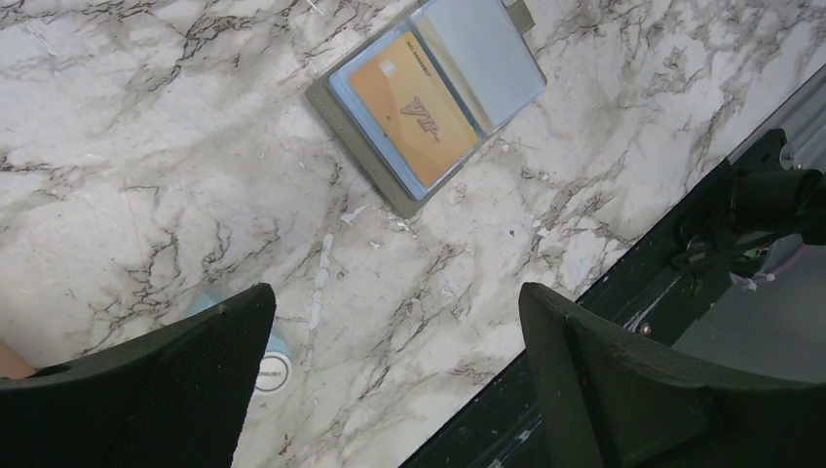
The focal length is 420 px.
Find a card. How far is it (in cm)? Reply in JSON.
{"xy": [396, 83], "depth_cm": 26.5}
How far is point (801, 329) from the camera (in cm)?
54.2
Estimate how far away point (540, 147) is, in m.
0.34
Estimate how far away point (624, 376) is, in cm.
7.7
